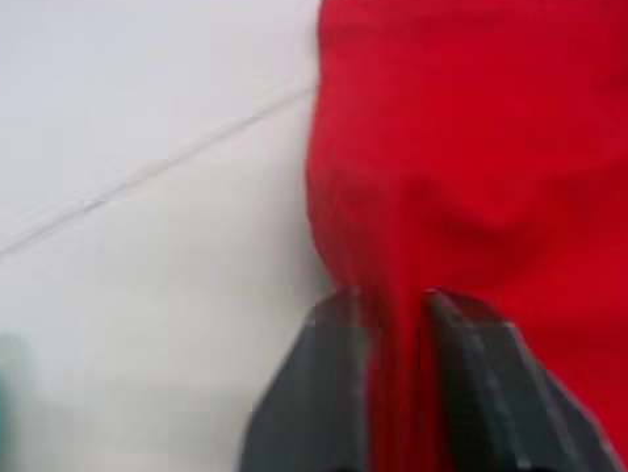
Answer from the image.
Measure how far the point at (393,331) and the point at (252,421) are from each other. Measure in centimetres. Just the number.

3.0

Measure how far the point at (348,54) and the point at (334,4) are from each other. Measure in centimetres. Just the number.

2.6

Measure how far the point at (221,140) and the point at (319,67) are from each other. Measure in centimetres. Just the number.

4.4

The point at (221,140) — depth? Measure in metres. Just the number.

0.187

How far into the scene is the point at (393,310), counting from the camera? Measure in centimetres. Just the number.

8.6

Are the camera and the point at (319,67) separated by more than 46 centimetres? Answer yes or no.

No.

